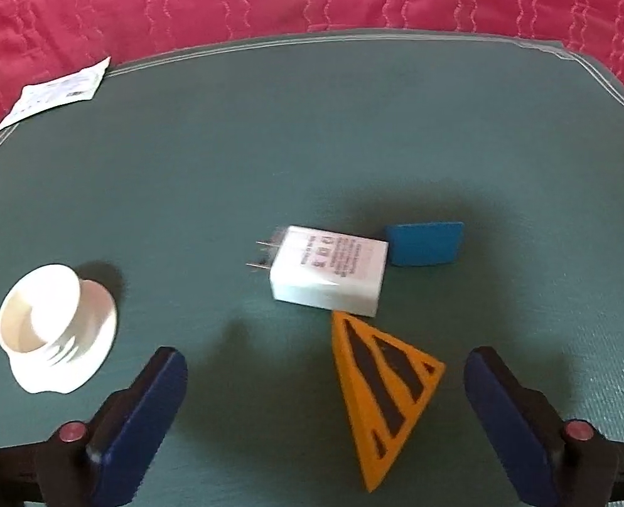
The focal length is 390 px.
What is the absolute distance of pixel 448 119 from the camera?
265 millimetres

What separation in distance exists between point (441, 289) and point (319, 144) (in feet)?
0.432

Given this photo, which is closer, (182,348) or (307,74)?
(182,348)

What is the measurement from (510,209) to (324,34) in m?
0.335

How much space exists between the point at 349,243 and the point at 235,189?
9.3 centimetres

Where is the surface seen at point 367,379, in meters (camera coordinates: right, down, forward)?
(0.016, 0.038, 0.111)

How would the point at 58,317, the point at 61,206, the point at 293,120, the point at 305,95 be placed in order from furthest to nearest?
the point at 305,95, the point at 293,120, the point at 61,206, the point at 58,317

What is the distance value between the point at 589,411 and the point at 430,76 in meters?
0.304

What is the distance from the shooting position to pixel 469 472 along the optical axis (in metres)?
0.111

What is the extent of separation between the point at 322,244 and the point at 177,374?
0.257 ft

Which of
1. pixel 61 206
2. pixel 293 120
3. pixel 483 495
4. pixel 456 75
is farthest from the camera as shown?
pixel 456 75

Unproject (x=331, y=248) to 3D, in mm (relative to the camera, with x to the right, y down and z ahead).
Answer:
(8, -2, 155)

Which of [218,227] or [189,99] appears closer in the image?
[218,227]

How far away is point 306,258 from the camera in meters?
0.152

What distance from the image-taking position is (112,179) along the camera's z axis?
0.239 m

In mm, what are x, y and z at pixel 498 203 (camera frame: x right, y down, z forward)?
(106, -28, 201)

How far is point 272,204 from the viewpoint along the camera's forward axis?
209 mm

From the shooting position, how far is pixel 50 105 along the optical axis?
1.139 ft

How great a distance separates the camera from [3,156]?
291mm

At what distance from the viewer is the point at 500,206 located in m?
0.199

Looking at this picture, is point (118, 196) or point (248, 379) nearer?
point (248, 379)

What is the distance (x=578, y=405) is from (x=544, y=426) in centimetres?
8.1

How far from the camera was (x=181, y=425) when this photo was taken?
129 mm
